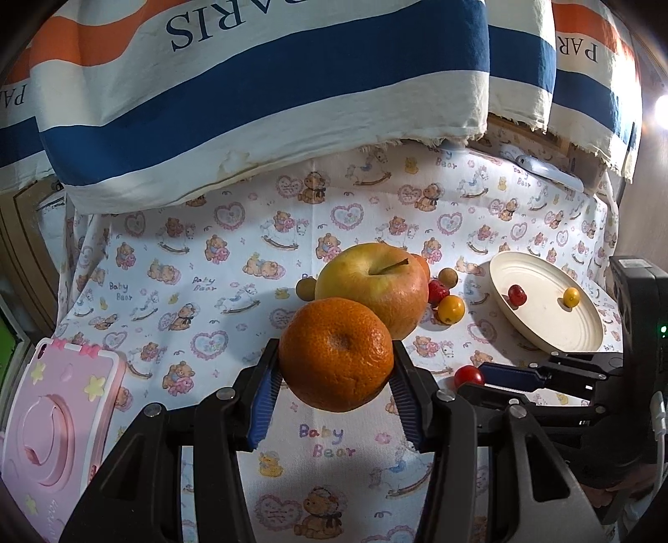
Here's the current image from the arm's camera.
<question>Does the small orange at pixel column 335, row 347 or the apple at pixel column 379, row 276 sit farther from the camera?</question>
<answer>the apple</answer>
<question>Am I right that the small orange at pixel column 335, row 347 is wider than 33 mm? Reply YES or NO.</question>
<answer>YES</answer>
